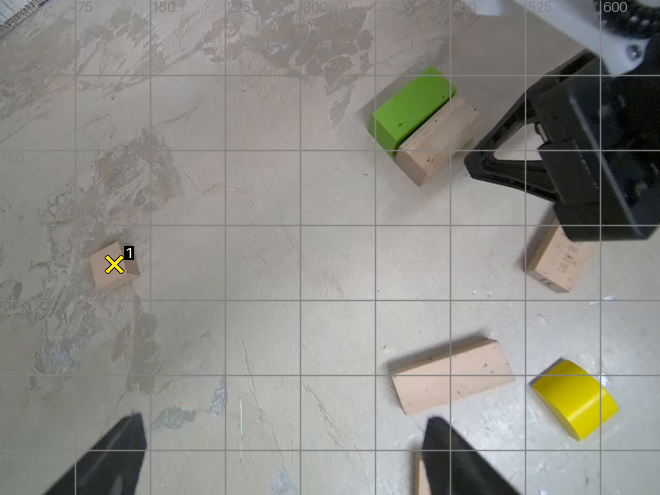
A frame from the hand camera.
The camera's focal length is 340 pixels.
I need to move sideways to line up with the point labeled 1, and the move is 0.139m left.
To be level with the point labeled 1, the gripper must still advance 0.175m.
